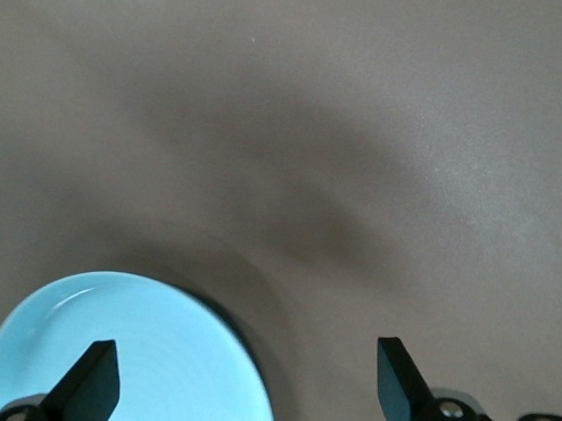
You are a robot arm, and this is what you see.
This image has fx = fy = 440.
lateral correction for the plate located at (195, 399): Left 1.4 inches.
axial distance tip to the plate located at (195, 399): 3.2 inches.
gripper-frame vertical shift to the plate located at (195, 399): Down 2.9 inches.
